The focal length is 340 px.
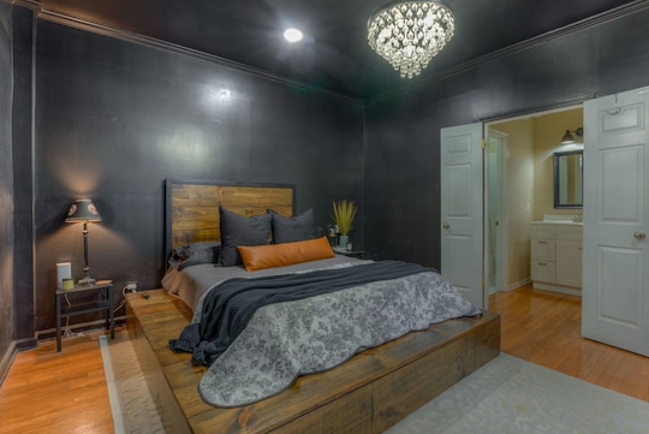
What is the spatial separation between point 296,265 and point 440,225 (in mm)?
1976

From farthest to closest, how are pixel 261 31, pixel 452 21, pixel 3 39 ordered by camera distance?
pixel 261 31 → pixel 3 39 → pixel 452 21

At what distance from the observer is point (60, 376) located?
2.46 meters

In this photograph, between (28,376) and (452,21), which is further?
(28,376)

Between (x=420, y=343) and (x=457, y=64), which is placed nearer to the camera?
(x=420, y=343)

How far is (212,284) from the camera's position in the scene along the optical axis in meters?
2.48

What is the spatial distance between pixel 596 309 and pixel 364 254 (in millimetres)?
2660

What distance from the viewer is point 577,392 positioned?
209 cm

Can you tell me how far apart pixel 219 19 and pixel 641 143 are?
11.9 ft

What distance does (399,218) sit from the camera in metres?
4.61

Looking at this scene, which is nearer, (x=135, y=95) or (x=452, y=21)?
(x=452, y=21)

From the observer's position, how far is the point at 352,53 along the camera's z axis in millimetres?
3525

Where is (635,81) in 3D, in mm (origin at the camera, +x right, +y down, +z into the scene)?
(2548, -1114, 2595)

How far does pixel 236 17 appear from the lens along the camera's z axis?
9.49 feet

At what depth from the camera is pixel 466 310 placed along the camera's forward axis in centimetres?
252

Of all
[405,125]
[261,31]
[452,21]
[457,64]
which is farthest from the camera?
[405,125]

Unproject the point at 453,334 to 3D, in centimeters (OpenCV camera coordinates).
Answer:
(86, 78, 221)

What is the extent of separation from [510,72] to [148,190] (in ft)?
12.7

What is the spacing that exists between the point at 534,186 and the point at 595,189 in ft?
7.54

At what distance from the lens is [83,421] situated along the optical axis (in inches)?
78.2

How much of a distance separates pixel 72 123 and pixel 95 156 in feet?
1.07

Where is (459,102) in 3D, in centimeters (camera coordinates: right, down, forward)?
(160, -135, 384)

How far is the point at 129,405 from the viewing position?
6.90 ft
